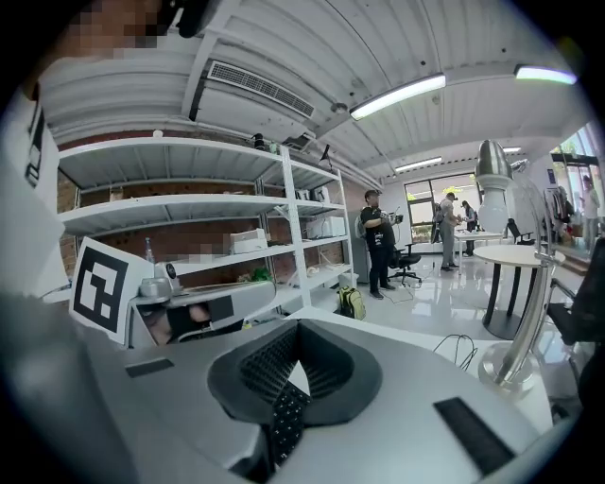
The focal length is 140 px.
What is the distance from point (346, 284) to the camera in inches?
85.33

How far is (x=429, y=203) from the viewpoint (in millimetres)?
3918

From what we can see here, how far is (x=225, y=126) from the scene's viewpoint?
133.7 cm

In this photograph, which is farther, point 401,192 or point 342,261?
point 401,192

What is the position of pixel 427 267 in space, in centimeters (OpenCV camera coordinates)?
(308.7, 51.4, 280.3)

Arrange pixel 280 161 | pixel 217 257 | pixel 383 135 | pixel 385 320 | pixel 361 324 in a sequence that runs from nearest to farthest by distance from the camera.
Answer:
1. pixel 361 324
2. pixel 217 257
3. pixel 280 161
4. pixel 385 320
5. pixel 383 135

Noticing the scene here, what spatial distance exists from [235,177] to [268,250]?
1009 millimetres

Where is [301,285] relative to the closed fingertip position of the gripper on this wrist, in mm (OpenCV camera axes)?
(6, 315, 1213)

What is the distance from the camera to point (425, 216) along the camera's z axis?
4084 mm

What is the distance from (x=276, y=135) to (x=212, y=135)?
34.73 inches

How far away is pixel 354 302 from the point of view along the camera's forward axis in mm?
1616

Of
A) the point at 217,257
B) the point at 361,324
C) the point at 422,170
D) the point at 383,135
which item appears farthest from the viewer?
the point at 422,170

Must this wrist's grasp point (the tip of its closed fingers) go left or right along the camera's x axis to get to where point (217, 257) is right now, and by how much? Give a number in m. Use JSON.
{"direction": "left", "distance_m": 0.540}

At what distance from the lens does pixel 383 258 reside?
2127 mm

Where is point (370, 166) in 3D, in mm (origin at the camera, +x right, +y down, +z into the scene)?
(1932, -2222, 3488)

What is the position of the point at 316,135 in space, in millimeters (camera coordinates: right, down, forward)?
(263, -1928, 2129)

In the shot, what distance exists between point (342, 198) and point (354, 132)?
63.84 inches

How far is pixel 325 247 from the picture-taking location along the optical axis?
2.719m

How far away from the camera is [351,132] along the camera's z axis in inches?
90.22

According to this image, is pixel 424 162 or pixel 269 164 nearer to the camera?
pixel 269 164

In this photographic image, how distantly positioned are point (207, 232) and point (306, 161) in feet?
7.187

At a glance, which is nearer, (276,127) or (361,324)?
(361,324)

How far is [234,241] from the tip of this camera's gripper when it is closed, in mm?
1079

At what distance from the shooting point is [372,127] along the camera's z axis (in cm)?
211.9

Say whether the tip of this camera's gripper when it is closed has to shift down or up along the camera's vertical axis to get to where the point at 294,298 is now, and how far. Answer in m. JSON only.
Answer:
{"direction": "down", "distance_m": 0.427}

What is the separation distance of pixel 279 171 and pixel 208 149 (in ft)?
2.657

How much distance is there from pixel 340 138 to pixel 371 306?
10.328ft
